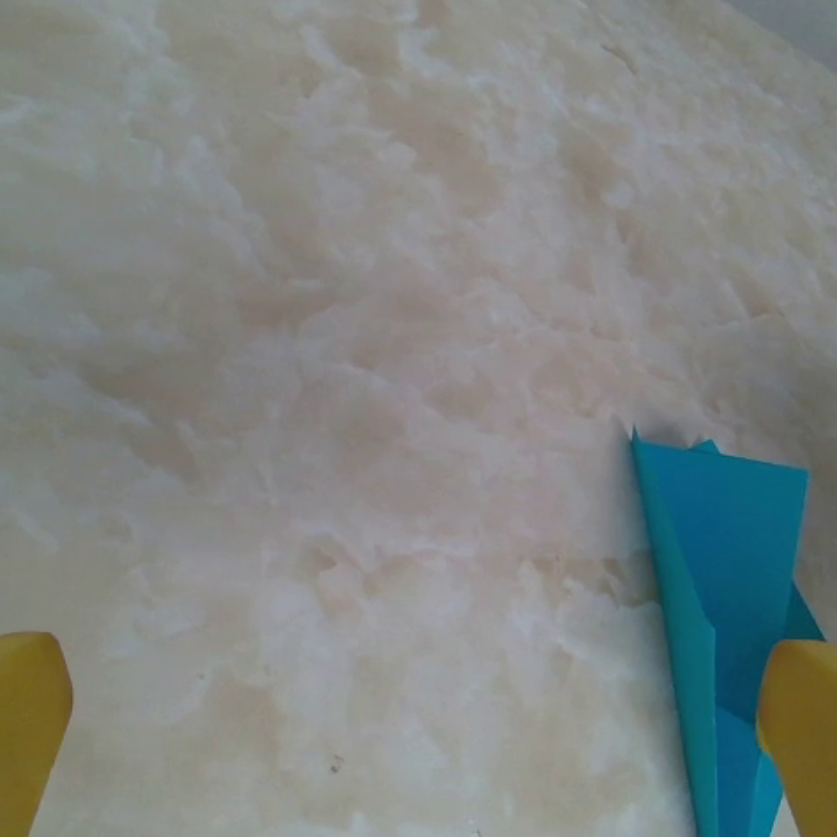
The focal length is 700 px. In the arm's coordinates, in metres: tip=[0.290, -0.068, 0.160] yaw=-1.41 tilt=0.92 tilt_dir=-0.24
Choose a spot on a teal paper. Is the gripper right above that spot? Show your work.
Teal paper: pixel (724, 514)
Where the gripper would land: (194, 678)
Offset right in the picture ≈ 0.213 m
Offset up in the picture ≈ 0.070 m
Picture right, in the arm's axes = (cos(yaw), sin(yaw)) = (cos(-1.41), sin(-1.41)) = (0.160, -0.987)
Picture up, in the arm's axes = (-sin(yaw), cos(yaw)) = (0.987, 0.160)
Move = offset right × picture right + offset up × picture up = 0.213 × (0.160, -0.987) + 0.070 × (0.987, 0.160) = (0.103, -0.199) m
Goal = tip + move = (0.290, -0.068) + (0.103, -0.199) = (0.393, -0.267) m
Length of the move = √(0.103² + (-0.199)²) = 0.224 m
Lined up (within 0.02 m)? 0.224 ≥ 0.02, so no
